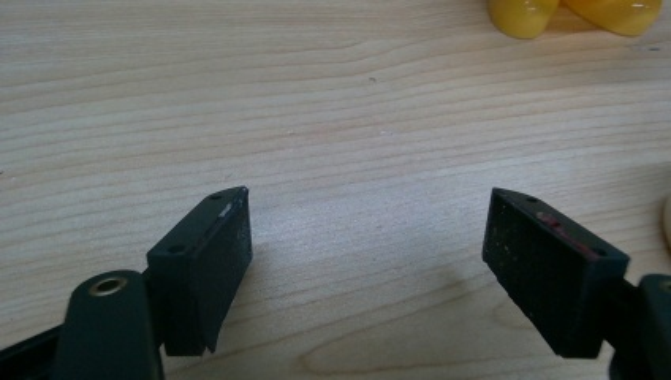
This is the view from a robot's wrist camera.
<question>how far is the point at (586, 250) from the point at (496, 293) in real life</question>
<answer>0.05 meters</answer>
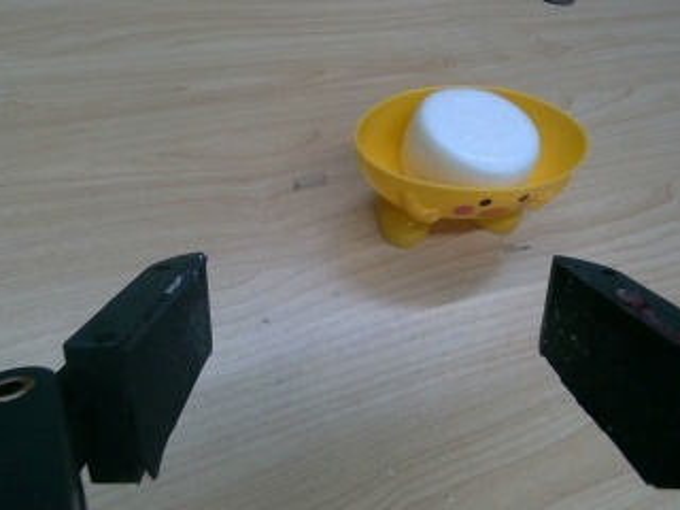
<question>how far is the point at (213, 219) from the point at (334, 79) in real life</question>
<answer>0.15 meters</answer>
